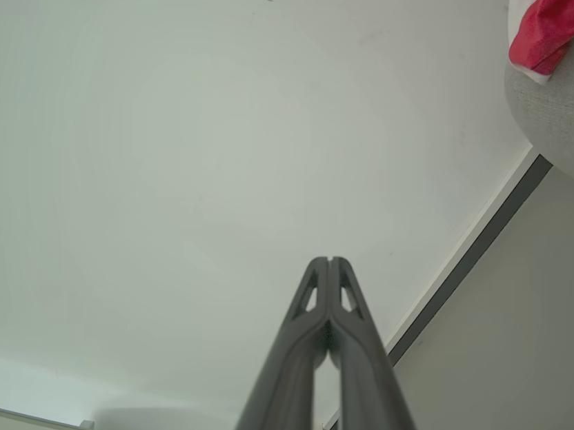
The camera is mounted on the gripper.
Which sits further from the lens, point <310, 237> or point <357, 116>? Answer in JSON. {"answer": "point <310, 237>"}
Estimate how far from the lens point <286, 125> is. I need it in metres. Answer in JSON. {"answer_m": 0.609}
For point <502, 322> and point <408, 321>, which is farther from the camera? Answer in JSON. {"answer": "point <408, 321>"}
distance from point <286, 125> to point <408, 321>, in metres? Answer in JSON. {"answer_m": 0.545}
